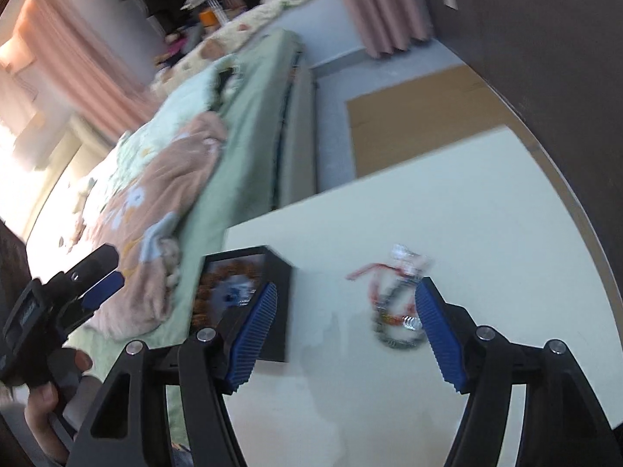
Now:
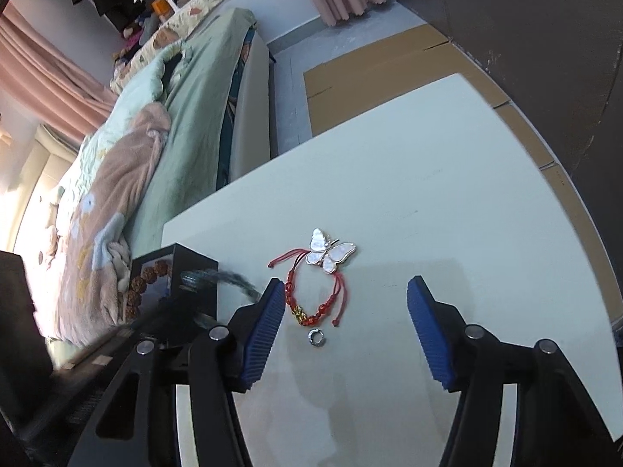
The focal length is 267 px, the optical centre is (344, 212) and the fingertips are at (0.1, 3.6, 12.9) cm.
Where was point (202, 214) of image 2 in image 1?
[270, 225]
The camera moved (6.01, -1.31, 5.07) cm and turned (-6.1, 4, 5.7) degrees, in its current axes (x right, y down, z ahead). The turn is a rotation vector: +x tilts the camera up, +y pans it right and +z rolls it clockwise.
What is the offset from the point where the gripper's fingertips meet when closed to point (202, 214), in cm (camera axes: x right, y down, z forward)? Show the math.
Same point in image 1: (270, 225)
Lens distortion: too large to triangulate
Depth: about 30.9 cm
Right of the camera: about -18.3 cm
Down from the camera: about 0.2 cm
Offset = (right, down, depth) - fingertips = (-18.3, 0.2, 30.9) - (0.1, 3.6, 12.9) = (-18.4, -3.4, 18.0) cm
Is that point where the fingertips would close? no
